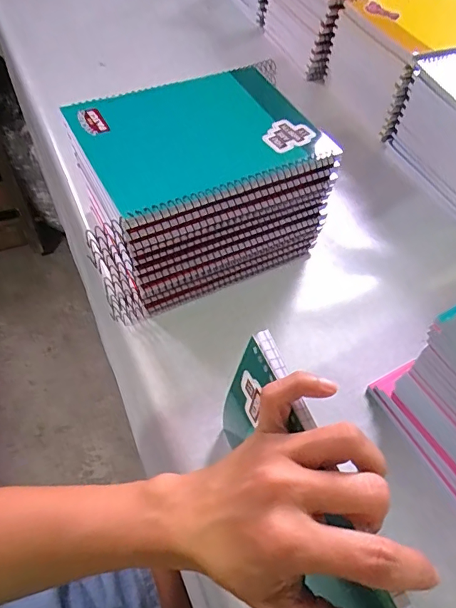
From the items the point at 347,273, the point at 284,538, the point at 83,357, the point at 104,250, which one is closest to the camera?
the point at 284,538

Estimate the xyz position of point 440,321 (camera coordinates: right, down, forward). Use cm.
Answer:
(14.2, 1.2, 30.5)

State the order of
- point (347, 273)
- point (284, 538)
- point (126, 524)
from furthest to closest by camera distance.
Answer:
point (347, 273) > point (126, 524) > point (284, 538)

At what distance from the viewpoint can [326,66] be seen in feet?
2.159

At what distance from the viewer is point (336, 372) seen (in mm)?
411

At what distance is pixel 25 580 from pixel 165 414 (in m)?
0.148

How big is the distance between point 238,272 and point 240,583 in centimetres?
29.4

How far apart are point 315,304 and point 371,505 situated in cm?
27.3

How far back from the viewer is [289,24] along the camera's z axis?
0.748m

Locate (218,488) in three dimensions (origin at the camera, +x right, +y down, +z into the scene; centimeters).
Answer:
(-0.5, 9.4, 23.4)

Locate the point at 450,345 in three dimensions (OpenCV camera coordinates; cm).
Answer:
(15.2, 2.8, 31.2)

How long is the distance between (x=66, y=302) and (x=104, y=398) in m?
0.322

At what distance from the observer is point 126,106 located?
0.418 metres

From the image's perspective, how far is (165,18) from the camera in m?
0.776

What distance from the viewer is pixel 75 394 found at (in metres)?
1.216

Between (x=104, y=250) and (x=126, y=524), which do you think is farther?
(x=104, y=250)

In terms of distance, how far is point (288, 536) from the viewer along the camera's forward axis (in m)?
0.194

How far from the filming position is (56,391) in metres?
1.221

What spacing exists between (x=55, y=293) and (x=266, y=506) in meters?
1.269

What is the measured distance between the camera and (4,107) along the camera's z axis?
1202 mm

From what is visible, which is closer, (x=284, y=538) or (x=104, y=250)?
(x=284, y=538)

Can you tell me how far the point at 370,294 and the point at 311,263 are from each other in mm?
69

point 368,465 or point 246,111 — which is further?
point 246,111
